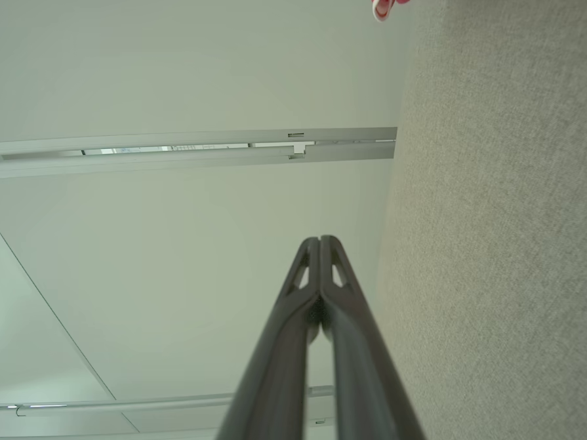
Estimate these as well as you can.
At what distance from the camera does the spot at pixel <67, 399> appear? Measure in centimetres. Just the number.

108.8

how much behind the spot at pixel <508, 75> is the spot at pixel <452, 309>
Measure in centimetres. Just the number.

7.4

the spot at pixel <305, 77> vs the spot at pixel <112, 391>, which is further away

spot at pixel <112, 391>

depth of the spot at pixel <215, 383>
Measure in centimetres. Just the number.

106.4

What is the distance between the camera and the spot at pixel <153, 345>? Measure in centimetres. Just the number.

95.5

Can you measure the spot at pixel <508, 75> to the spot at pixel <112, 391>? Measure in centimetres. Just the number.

131.9

